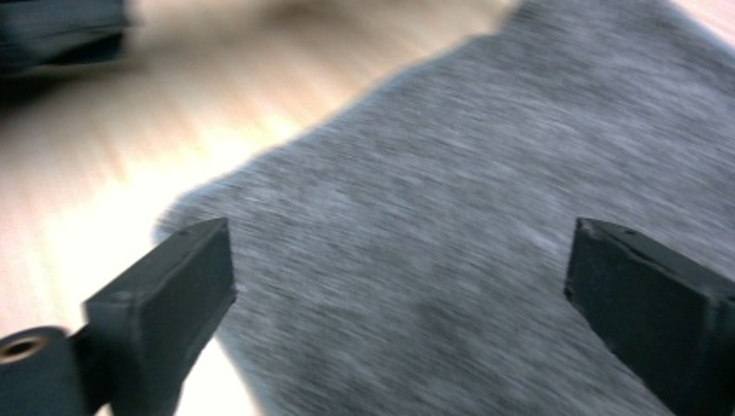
**Question:** How far is the surface at <574, 91> from where the picture was taken? I need it in inches.
**Answer:** 7.3in

**Question:** Which object lies further away from the lens, the surface at <418, 89> or the surface at <139, 238>?
**Answer:** The surface at <418, 89>

**Question:** I'd like to know which is nearer the camera: the surface at <288, 311> or the surface at <130, 92>.
**Answer:** The surface at <288, 311>

**Question:** What's the camera depth reading for the surface at <207, 245>? I need it in inches.
**Answer:** 3.0in

**Question:** How far away from the viewer does the surface at <167, 342> sit? I need it in inches.
**Answer:** 2.5in

